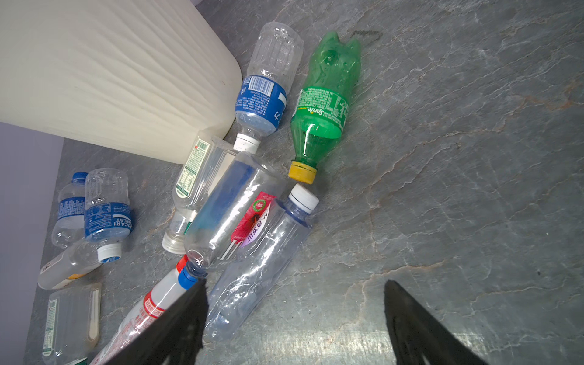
Does the width of the green bottle at (326,104) exceed 9 cm? True or false?
False
What's the straight distance from the blue-labelled bottle at (107,218) over to the red-and-white bottle at (151,306)?
Around 18.2 cm
I'm trying to figure out if the yellow cap at (303,172) or the blue-labelled bottle at (107,218) is closer to the camera. Which?
The yellow cap
How far does the green bottle at (326,104) extend at its longest?
Around 15.1 cm
